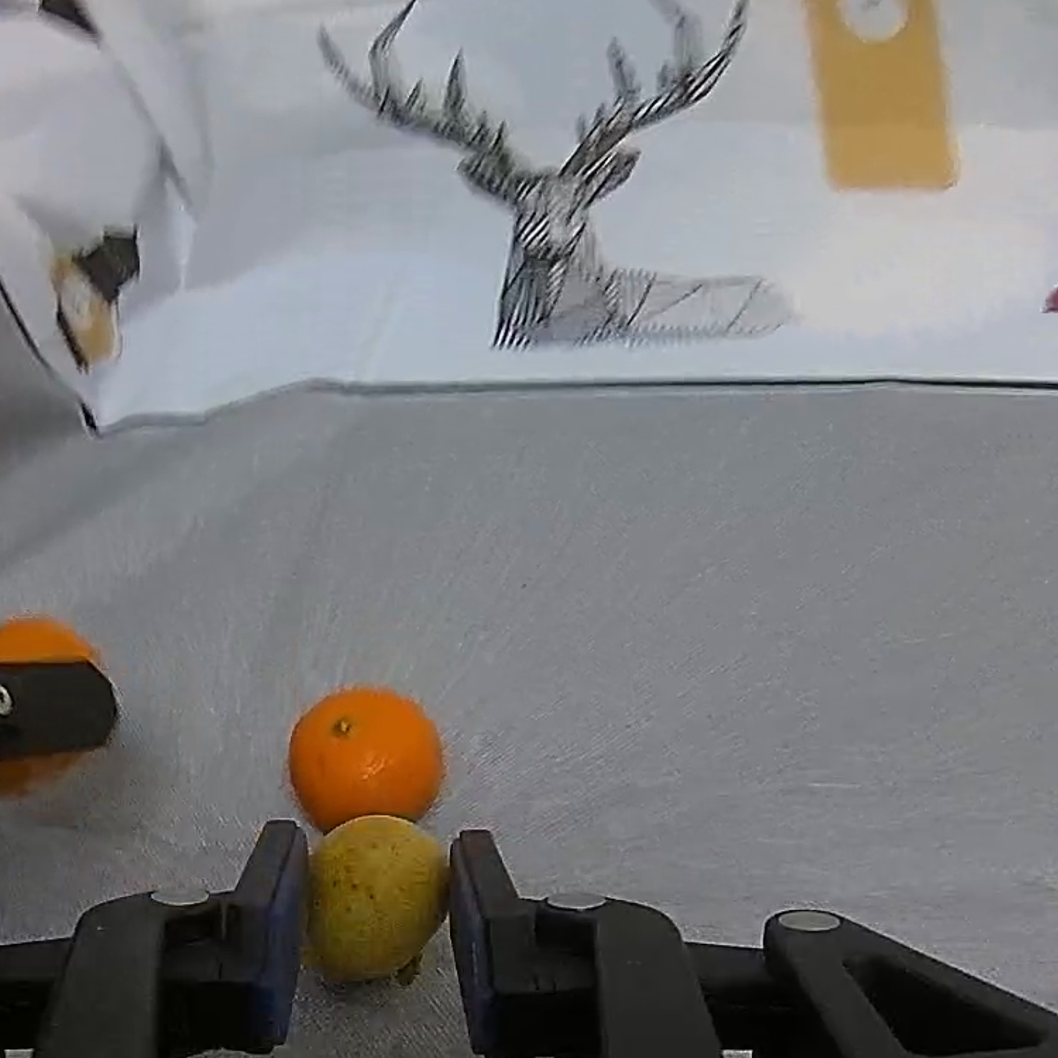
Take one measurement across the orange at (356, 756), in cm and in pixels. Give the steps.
True size: about 3.9 cm
Opposite edges: (286, 765), (443, 747)
Apparent size = sqrt((443 - 286)^2 + (765 - 747)^2) = 158 px
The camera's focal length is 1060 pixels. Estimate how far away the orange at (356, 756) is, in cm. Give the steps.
Distance from the camera = focal length * true size / apparent size = 1060 * 3.9 / 158 = 26.2 cm
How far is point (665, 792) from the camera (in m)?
0.253
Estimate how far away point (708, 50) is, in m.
0.406
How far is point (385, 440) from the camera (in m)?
0.384
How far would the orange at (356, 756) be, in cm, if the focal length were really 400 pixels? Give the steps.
Distance from the camera = focal length * true size / apparent size = 400 * 3.9 / 158 = 9.9 cm
